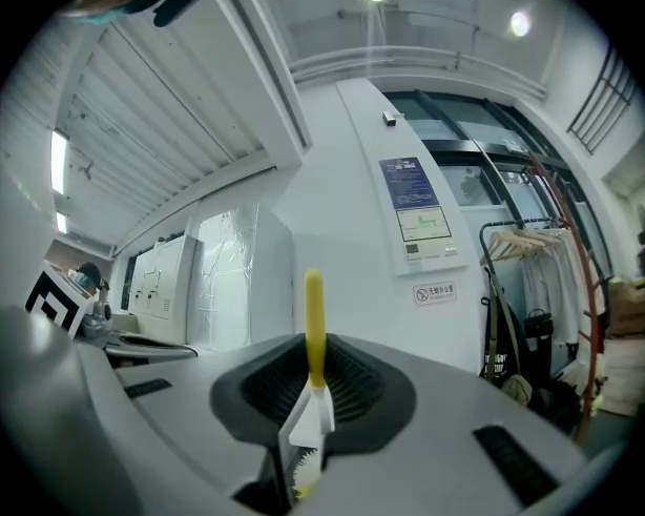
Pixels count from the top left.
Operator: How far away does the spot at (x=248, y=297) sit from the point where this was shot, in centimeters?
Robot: about 55.4 centimeters
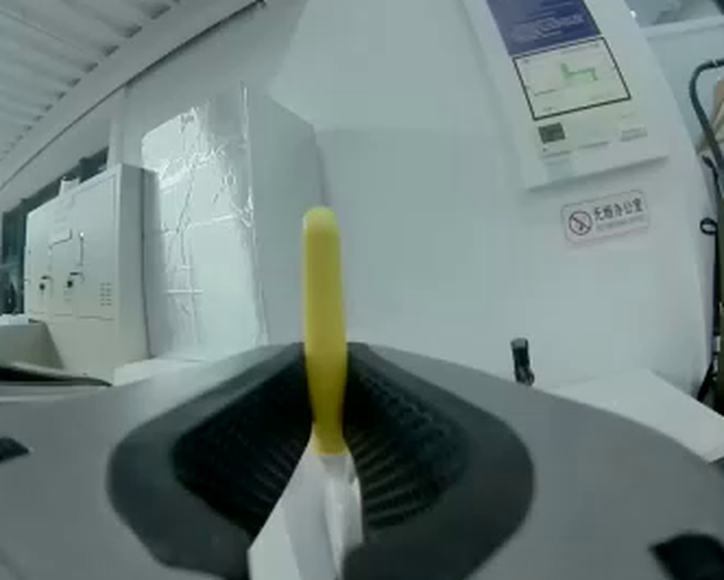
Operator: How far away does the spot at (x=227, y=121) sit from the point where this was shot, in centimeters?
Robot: about 68.4 centimeters
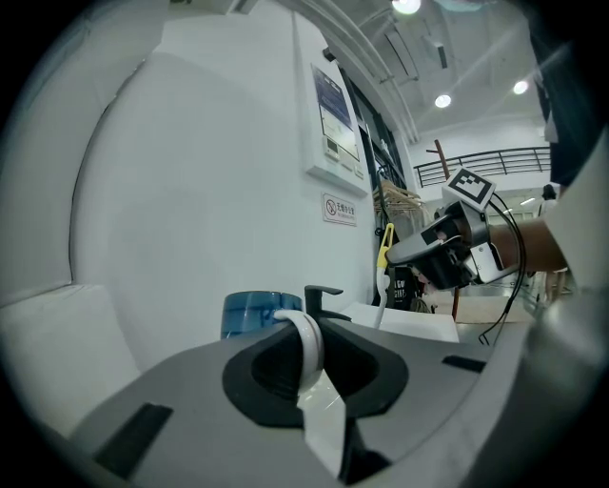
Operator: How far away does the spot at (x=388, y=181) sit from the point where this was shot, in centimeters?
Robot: about 88.7 centimeters
